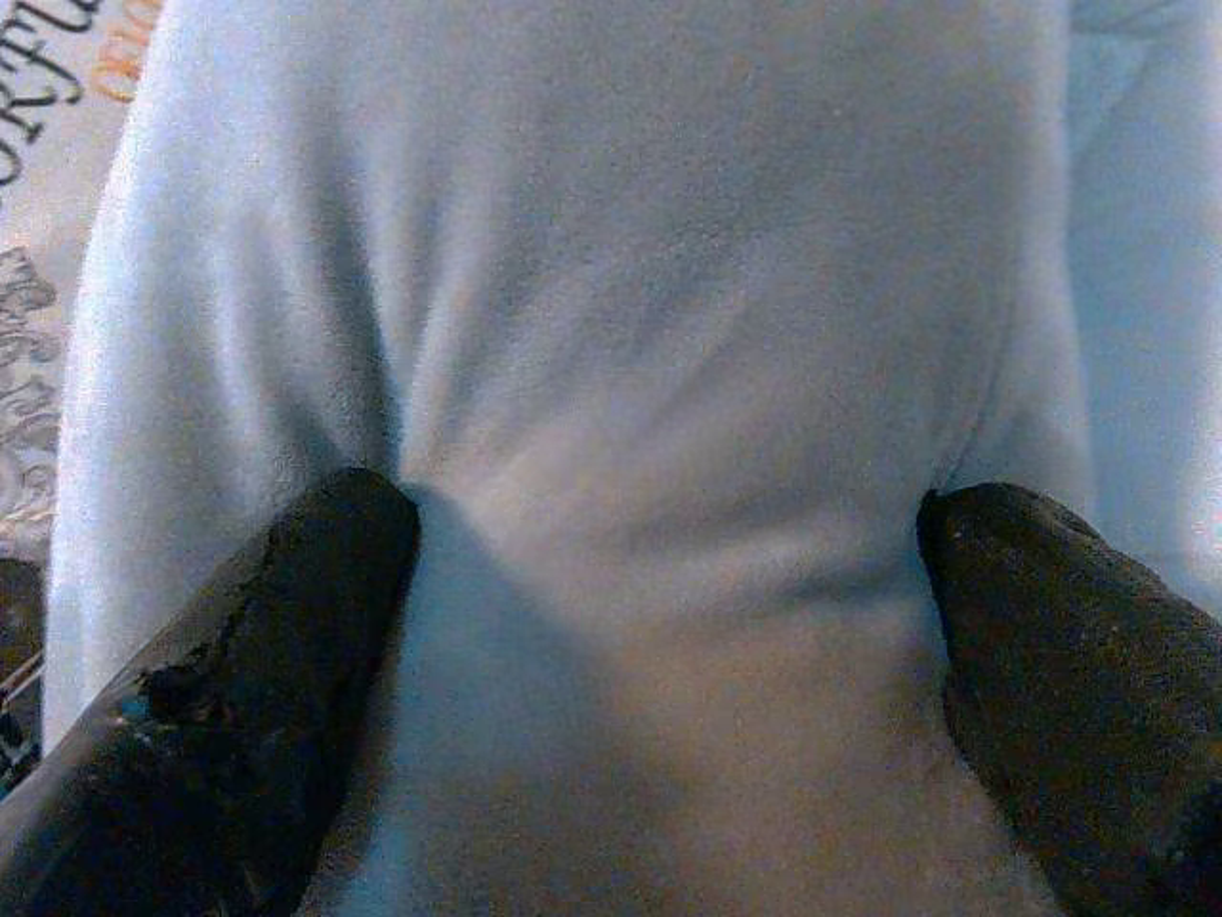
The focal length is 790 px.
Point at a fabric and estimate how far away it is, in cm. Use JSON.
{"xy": [669, 287], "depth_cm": 8.5}
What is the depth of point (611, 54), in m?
0.080
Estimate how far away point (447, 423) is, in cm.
9.4
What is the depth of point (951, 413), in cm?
9.1
